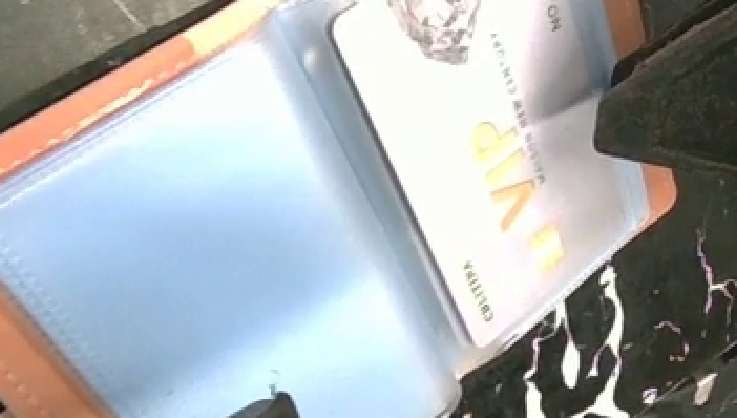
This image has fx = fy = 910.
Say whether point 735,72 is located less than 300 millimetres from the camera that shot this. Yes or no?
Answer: yes
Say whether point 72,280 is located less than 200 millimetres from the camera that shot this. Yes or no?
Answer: yes
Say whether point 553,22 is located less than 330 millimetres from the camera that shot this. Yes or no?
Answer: yes
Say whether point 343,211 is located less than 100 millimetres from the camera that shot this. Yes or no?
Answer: no
